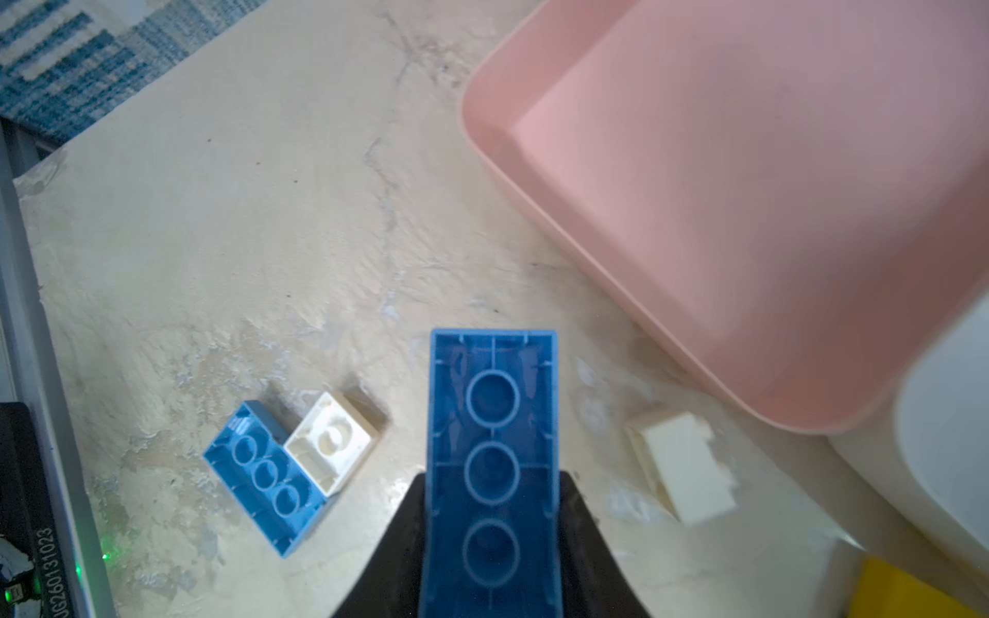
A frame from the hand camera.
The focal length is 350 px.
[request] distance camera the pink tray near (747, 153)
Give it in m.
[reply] Looks like 0.167 metres.
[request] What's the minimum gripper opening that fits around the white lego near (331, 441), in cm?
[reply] Close to 3.4 centimetres.
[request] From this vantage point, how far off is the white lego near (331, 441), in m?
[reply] Close to 0.163 metres.
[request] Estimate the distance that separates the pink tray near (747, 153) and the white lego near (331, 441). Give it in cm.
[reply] It comes to 23.6 centimetres.
